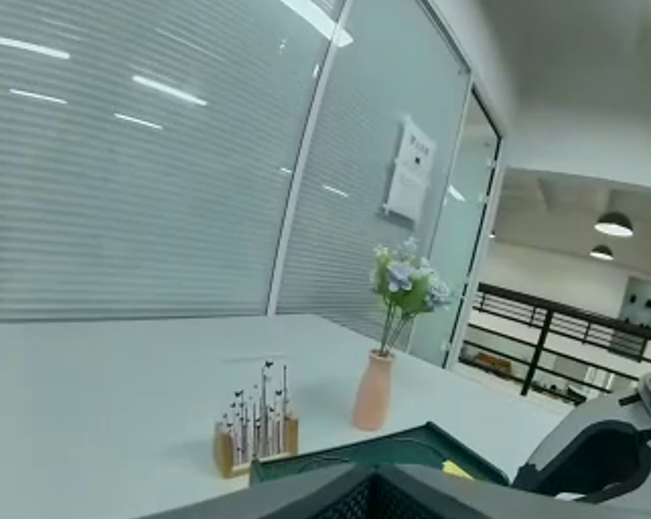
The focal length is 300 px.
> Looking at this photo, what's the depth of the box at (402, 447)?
Estimated at 0.312 m.
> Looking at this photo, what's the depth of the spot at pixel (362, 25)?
Estimated at 1.131 m.
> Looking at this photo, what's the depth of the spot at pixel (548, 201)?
Estimated at 3.965 m.
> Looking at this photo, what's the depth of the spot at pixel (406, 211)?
Estimated at 1.585 m.
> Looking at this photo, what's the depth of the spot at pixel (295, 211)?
Estimated at 1.109 m.
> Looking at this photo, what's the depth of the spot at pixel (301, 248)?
Estimated at 1.159 m.
